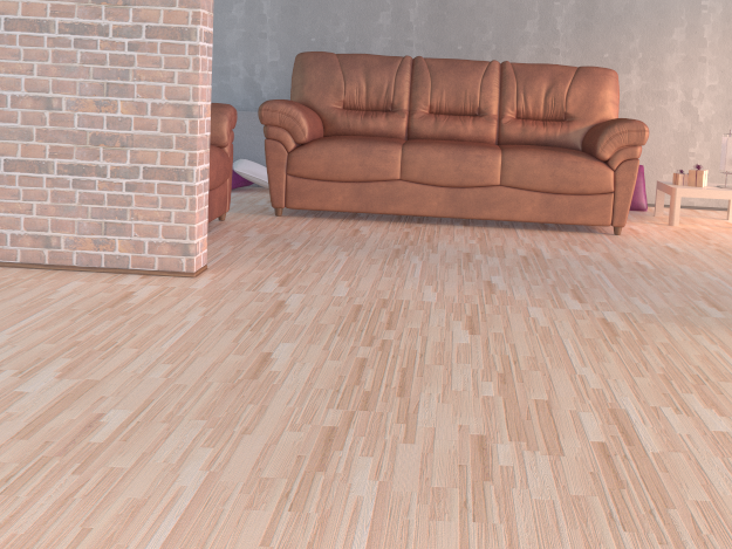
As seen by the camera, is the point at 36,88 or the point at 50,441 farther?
the point at 36,88

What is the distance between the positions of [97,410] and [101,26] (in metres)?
1.95

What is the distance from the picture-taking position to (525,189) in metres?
5.75

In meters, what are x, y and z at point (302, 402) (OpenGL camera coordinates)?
(-0.15, -0.30, -2.53)

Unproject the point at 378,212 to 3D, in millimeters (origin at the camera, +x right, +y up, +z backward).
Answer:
(74, 350, -5844)

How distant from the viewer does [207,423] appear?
7.72 feet

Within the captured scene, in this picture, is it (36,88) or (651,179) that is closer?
(36,88)

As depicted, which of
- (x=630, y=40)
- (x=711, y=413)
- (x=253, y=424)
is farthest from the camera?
(x=630, y=40)

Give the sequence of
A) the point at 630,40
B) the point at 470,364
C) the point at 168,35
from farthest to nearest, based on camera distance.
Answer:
the point at 630,40, the point at 168,35, the point at 470,364

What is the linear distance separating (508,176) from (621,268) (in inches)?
49.6

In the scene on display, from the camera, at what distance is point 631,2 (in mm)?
7178

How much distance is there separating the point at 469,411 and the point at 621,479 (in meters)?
0.49

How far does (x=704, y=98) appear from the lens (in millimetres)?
7252

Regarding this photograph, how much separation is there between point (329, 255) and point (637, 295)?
1389 mm

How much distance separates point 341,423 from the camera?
2382 mm

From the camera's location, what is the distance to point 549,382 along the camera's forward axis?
109 inches

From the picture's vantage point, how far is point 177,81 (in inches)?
153

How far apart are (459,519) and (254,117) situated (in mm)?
5793

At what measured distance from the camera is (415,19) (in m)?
7.33

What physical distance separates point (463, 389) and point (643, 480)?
0.68 metres

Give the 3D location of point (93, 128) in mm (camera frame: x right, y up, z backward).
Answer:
(-1019, 550, -3951)

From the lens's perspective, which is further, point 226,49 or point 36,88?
point 226,49

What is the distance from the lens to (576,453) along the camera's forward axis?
7.33 feet
